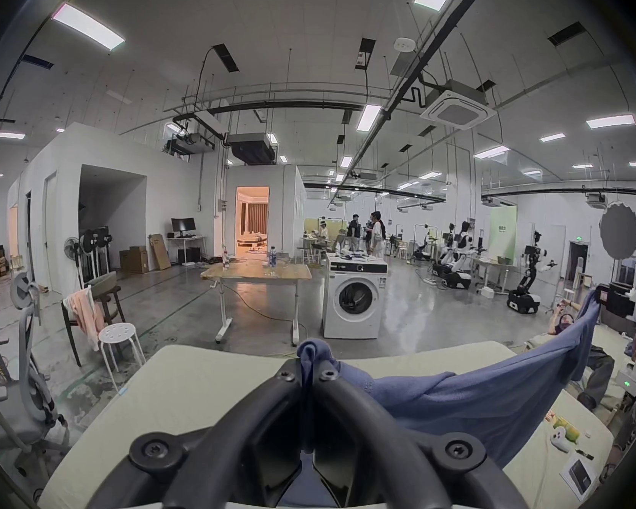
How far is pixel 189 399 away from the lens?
1.795ft

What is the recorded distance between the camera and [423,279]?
16.969 ft

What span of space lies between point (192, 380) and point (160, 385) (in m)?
0.13

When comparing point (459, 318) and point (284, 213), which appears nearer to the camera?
point (459, 318)

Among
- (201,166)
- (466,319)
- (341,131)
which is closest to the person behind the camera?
(466,319)

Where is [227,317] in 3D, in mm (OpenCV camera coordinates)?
(-1124, 772, 2443)

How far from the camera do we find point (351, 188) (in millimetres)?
7710

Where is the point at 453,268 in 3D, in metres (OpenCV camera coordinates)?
(3.131, 0.290, 4.393)

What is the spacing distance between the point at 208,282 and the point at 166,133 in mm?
5426

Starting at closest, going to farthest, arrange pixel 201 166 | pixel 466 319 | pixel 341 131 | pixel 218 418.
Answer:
pixel 218 418 < pixel 466 319 < pixel 201 166 < pixel 341 131

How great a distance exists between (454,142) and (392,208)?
3.41 metres

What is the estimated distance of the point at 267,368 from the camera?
81.4cm

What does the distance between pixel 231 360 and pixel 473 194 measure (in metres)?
7.91

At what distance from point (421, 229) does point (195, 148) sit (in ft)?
26.91

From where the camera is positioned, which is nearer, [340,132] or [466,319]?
[466,319]

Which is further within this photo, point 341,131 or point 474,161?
point 341,131

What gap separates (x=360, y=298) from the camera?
2288 millimetres

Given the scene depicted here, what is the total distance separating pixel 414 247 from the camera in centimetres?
759.2

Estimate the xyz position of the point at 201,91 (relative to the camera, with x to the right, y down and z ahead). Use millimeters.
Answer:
(-3198, -4716, 4412)

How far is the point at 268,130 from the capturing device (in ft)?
24.83

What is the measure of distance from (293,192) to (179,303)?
16.239ft

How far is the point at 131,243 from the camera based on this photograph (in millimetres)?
3986

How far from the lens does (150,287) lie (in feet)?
10.33
